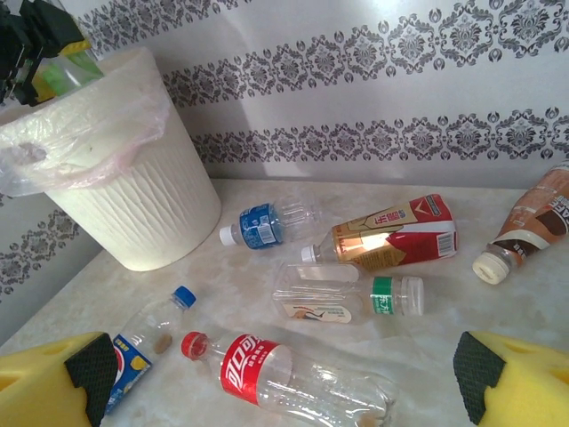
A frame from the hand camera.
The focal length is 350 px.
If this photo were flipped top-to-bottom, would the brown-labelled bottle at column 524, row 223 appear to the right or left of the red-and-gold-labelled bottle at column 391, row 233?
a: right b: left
a: right

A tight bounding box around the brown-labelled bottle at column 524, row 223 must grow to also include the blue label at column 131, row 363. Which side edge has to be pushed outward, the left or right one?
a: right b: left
b: left

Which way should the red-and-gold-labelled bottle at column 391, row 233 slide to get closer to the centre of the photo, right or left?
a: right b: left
b: left

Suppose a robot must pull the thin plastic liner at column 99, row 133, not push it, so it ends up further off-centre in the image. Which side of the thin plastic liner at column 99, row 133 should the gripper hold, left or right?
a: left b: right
a: left

